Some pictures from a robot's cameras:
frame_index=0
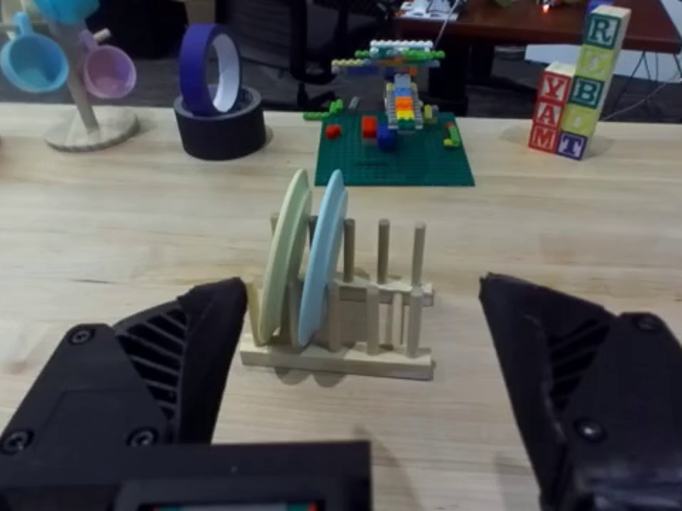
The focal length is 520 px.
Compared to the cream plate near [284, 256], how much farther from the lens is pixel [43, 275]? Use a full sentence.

From the viewpoint, pixel [43, 275] is farther than the cream plate near [284, 256] by approximately 5.3 in.

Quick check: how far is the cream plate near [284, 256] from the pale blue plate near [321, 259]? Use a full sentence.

Going straight from the cream plate near [284, 256] to the pale blue plate near [321, 259] covers 0.9 in.

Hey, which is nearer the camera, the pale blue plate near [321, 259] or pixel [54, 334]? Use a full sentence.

Checking the pale blue plate near [321, 259] against pixel [54, 334], the one with less depth is the pale blue plate near [321, 259].

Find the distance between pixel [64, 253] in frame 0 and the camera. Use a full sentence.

Seen from the camera, pixel [64, 253] in frame 0 lies at a depth of 17.6 in.

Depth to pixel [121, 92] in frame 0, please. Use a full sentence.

Measured from the camera, pixel [121, 92] in frame 0 is 23.9 in away.

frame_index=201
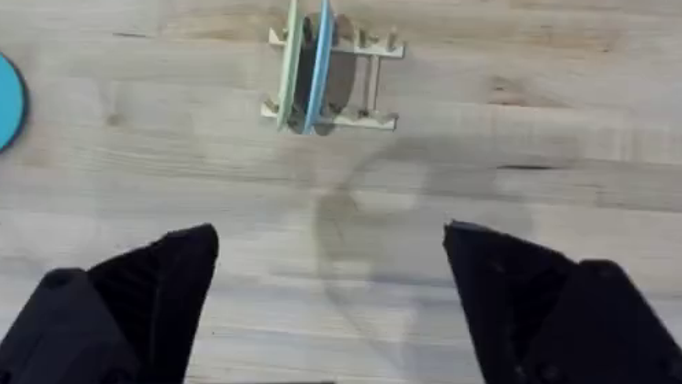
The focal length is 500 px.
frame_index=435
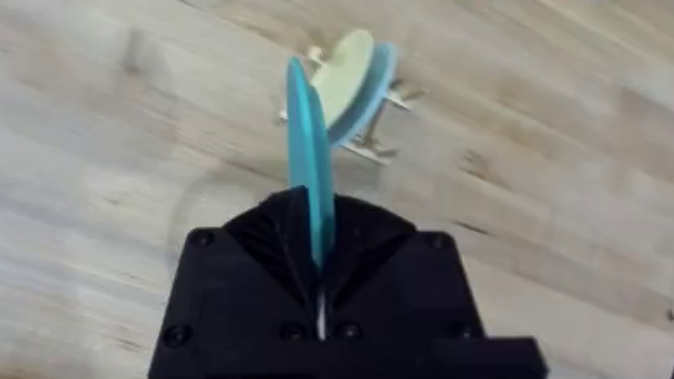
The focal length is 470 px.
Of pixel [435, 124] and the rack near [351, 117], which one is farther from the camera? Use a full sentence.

Seen from the camera, of the rack near [351, 117] and pixel [435, 124] the further one is pixel [435, 124].

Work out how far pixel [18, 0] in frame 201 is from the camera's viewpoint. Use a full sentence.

Judging by eye, pixel [18, 0] in frame 201 is 19.3 in from the camera.

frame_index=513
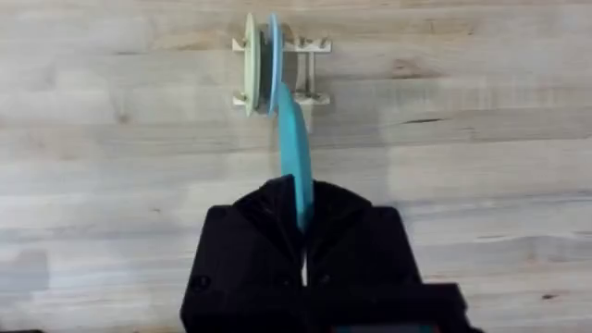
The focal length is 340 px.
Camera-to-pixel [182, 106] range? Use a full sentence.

Seen from the camera, pixel [182, 106] lies at a depth of 17.8 in.

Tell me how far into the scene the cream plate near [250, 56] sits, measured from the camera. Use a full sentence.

The range from the camera to the cream plate near [250, 56] is 14.0 in.

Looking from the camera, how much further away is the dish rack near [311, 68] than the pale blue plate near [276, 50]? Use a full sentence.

Subtracting the depth of the pale blue plate near [276, 50] from that of the dish rack near [311, 68] gives 4.5 in.

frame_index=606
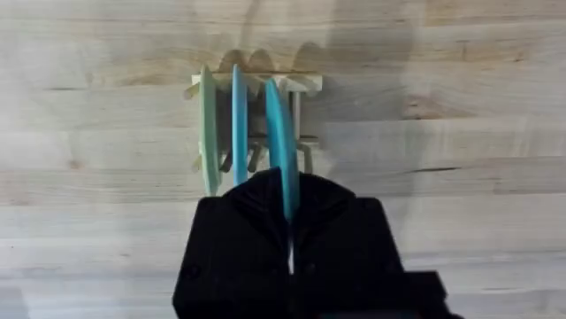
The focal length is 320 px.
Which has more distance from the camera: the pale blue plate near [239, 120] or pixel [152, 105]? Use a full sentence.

Of the pair pixel [152, 105] and the pale blue plate near [239, 120], the one farther out is pixel [152, 105].

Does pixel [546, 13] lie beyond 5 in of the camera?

yes

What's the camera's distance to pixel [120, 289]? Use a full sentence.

Judging by eye, pixel [120, 289] is 16.9 in from the camera.

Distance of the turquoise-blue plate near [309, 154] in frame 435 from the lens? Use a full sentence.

The camera is separated from the turquoise-blue plate near [309, 154] in frame 435 by 6.9 in.

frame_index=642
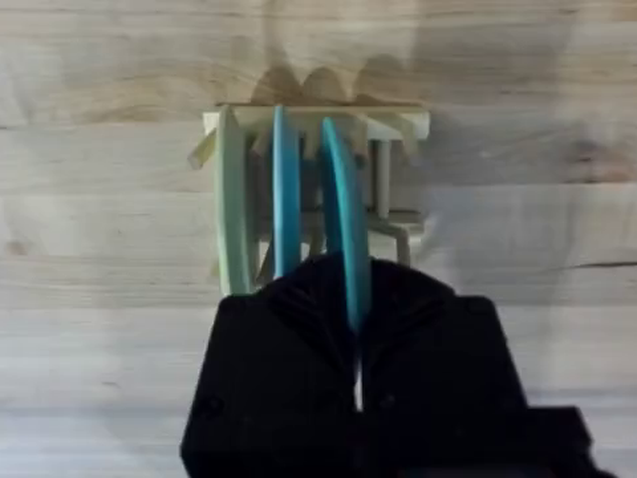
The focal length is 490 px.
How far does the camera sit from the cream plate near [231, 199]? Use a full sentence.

The cream plate near [231, 199] sits 8.3 in from the camera.

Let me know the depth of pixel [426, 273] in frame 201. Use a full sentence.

Pixel [426, 273] in frame 201 has a depth from the camera of 19.3 in.

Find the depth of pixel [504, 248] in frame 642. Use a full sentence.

From the lens, pixel [504, 248] in frame 642 is about 12.2 in away.

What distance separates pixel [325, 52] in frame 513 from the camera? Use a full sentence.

Measured from the camera, pixel [325, 52] in frame 513 is 17.3 in away.

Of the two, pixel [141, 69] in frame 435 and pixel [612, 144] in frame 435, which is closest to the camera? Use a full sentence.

Looking at pixel [141, 69] in frame 435 and pixel [612, 144] in frame 435, the camera sits closer to pixel [141, 69] in frame 435.

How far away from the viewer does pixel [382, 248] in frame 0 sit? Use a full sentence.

Looking through the camera, pixel [382, 248] in frame 0 is about 13.9 in away.

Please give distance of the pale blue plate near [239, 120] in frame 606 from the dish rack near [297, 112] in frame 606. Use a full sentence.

The real-world distance between the pale blue plate near [239, 120] in frame 606 and the dish rack near [297, 112] in frame 606 is approximately 4.6 in.

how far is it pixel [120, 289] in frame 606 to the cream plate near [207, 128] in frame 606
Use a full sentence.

The distance from pixel [120, 289] in frame 606 to the cream plate near [207, 128] in frame 606 is 12.7 in.

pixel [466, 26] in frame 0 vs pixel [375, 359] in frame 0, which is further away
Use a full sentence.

Of the pair pixel [466, 26] in frame 0 and pixel [375, 359] in frame 0, the one farther out is pixel [466, 26] in frame 0.

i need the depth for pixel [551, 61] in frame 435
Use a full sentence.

Judging by eye, pixel [551, 61] in frame 435 is 22.8 in from the camera.

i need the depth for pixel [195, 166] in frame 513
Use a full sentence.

In camera coordinates, pixel [195, 166] in frame 513 has a depth of 18.3 in.

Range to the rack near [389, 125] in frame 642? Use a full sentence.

In camera coordinates, the rack near [389, 125] in frame 642 has a depth of 10.4 in.

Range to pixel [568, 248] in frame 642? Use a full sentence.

Measured from the camera, pixel [568, 248] in frame 642 is 12.0 in away.

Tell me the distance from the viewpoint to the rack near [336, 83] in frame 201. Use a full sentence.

The estimated depth of the rack near [336, 83] in frame 201 from the camera is 19.1 in.

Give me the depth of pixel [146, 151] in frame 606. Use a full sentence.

The estimated depth of pixel [146, 151] in frame 606 from the camera is 14.1 in.

